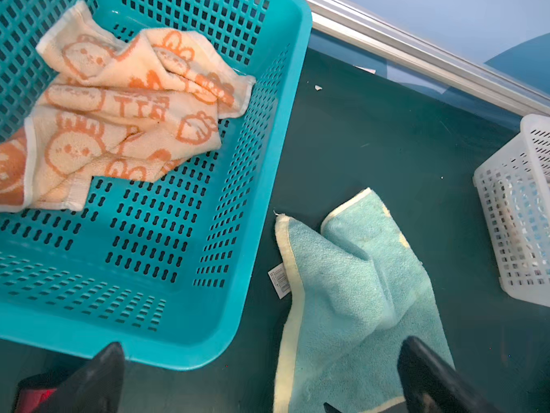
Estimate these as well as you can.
With sorted(objs, key=lambda o: -o.x), would the mint-green towel near (362, 295) appear after or before a detection at the image's centre column?
before
For a person standing where the camera is and facing the same way, which hand, left or right, is farther from the mint-green towel near (362, 295)?
left
